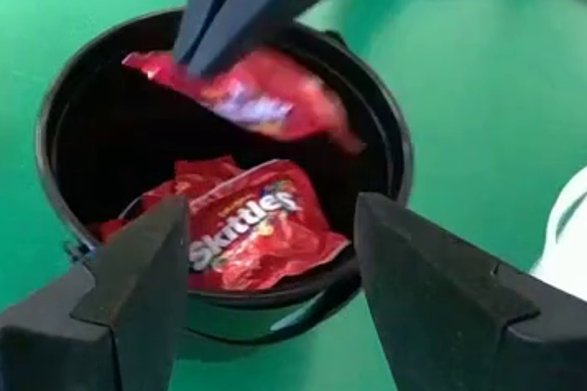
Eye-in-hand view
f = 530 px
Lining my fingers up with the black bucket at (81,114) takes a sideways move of seventy-five millimetres to the left.
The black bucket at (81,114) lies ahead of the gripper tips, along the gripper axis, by one hundred twenty-two millimetres.
